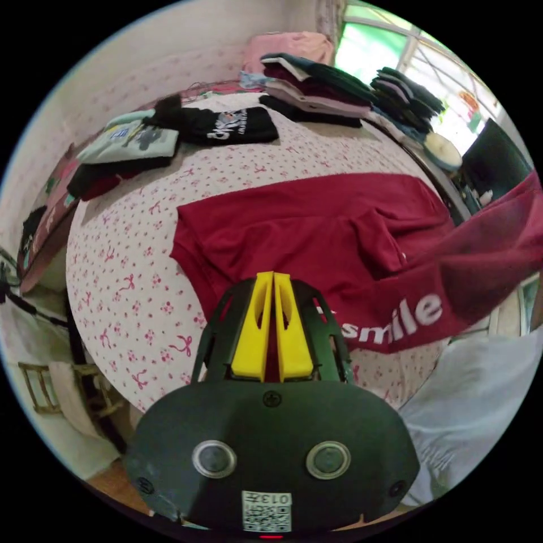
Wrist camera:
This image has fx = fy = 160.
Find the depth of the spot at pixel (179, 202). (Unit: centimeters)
The depth is 21.1 cm.
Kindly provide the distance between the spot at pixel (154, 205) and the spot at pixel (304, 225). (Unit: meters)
Approximately 0.246 m.
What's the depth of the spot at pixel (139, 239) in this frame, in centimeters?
About 18.5 cm from the camera.
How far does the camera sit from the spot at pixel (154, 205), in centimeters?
It's about 20.6 cm away.
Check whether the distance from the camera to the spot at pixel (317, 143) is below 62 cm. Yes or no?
Yes
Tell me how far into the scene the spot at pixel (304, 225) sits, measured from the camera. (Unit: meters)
0.204 m.
